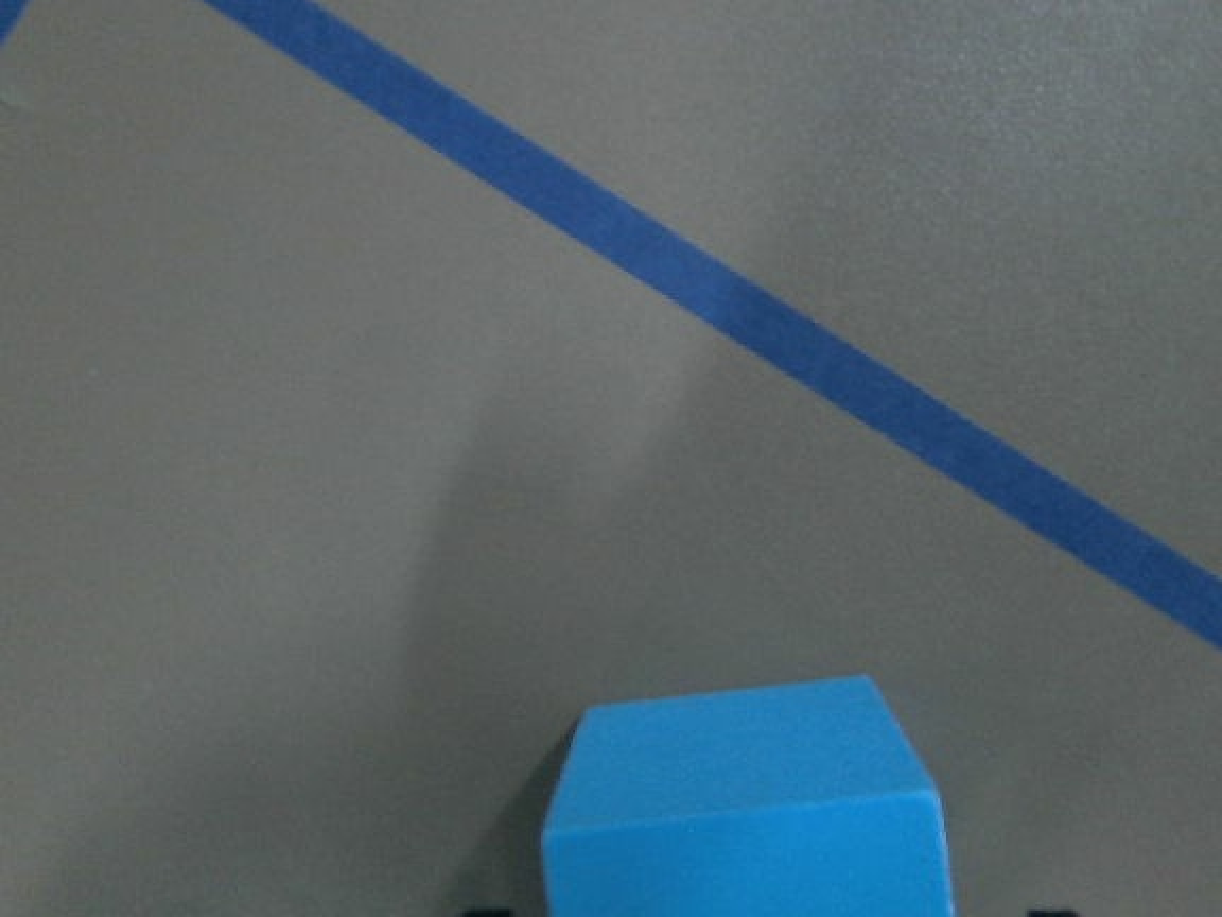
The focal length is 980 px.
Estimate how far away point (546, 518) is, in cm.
17.1
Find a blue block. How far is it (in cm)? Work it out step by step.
Location: (771, 801)
Opposite edges: (554, 797), (936, 797)
Size in the image = 936 - 554 = 382 px
True size ≈ 5.1 cm
Depth = focal length * true size / size in the image = 980 * 5.1 / 382 = 13.1 cm
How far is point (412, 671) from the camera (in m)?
0.17
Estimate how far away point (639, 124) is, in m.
0.17
